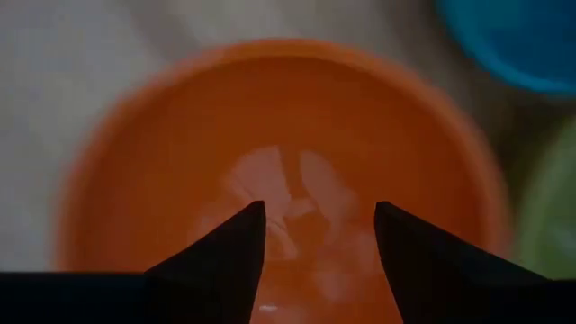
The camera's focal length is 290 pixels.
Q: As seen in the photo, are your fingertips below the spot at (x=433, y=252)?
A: no
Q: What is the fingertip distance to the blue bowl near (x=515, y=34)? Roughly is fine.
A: 16 centimeters
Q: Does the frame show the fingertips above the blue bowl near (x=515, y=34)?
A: no
